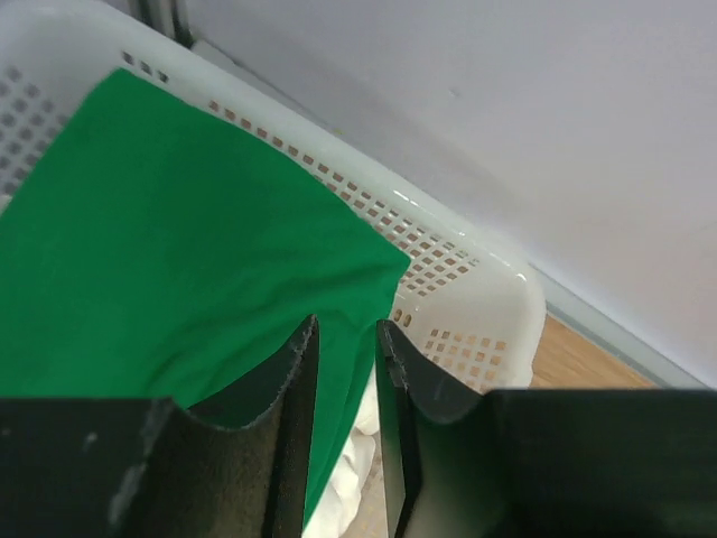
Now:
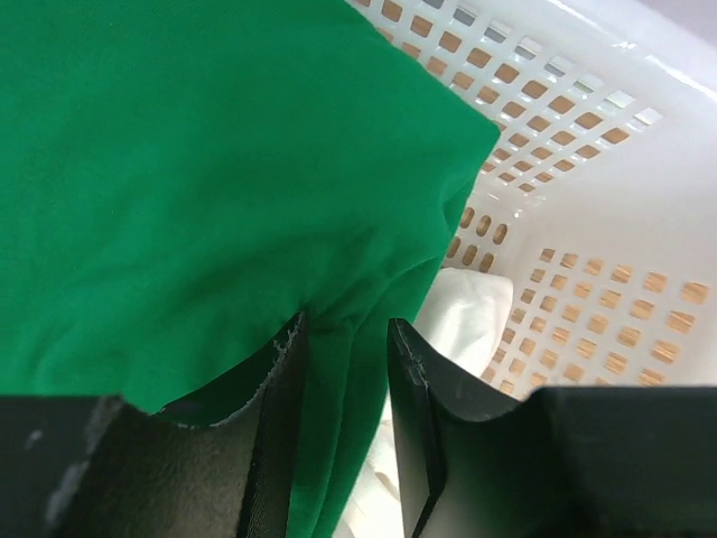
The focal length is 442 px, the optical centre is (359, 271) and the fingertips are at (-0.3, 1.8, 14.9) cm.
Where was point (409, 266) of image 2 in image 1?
[371, 322]
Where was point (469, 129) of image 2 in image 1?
[395, 257]
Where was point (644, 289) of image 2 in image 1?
[481, 346]
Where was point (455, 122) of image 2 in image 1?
[387, 258]
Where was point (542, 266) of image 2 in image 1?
[432, 339]
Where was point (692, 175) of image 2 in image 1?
[495, 290]
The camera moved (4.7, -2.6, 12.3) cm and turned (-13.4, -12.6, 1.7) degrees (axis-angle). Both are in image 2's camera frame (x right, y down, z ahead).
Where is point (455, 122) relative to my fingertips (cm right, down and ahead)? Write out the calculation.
Same point in image 1: (387, 258)
Lens distortion: small
With the camera's turn undone = (387, 258) rotated by (13.4, 12.6, -1.7) degrees = (489, 146)
Parallax in x = 489 − 455 = 34 px
Pixels from centre = 489 − 359 = 130 px
Depth = (focal length × move right − pixels from centre × move ahead) / parallax = (442 × 4.7 − 130 × 12.3) / 34 = (2077.4 − 1599) / 34 = 478.4 / 34 = 14.1 cm
Right of the camera = (x − centre x) × depth / focal length = (455 − 359) × 14.1 / 442 = 3.1 cm
Down from the camera = (y − centre y) × depth / focal length = (122 − 271) × 14.1 / 442 = -4.8 cm
From the fingertips = (right, down, depth) − fingertips = (3.1, -4.8, 14.1) − (-0.3, 1.8, 14.9) = (3.4, -6.6, -0.8) cm
If I closed now, would that point be between the fingertips? no
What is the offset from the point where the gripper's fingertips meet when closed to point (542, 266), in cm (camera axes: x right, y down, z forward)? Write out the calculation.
Same point in image 1: (432, 339)
Lens distortion: small
With the camera's turn undone = (432, 339) rotated by (13.4, 12.6, -1.7) degrees = (537, 232)
Parallax in y = 232 − 266 = -34 px
Pixels from centre = 232 − 271 = -39 px
Depth = (focal length × move down − pixels from centre × move ahead) / parallax = (442 × (-2.6) − (-39) × 12.3) / (-34) = (-1149.2 − (-479.7)) / (-34) = -669.5 / (-34) = 19.7 cm
Right of the camera = (x − centre x) × depth / focal length = (542 − 359) × 19.7 / 442 = 8.2 cm
Down from the camera = (y − centre y) × depth / focal length = (266 − 271) × 19.7 / 442 = -0.2 cm
From the fingertips = (right, down, depth) − fingertips = (8.2, -0.2, 19.7) − (-0.3, 1.8, 14.9) = (8.5, -2.0, 4.8) cm
If I closed now, would that point be between the fingertips? no
